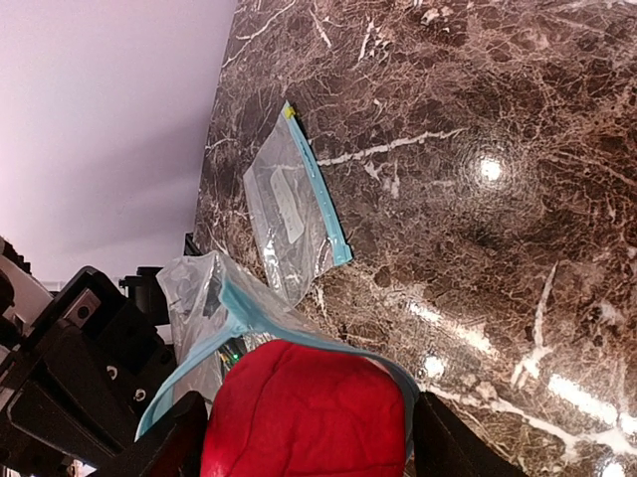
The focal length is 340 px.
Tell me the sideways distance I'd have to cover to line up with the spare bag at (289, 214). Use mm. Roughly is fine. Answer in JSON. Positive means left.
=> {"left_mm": 22}
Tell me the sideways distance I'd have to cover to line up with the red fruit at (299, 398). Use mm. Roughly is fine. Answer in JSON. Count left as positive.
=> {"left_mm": 3}
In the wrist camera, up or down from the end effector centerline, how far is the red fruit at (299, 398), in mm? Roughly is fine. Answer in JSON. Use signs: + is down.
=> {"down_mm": -17}
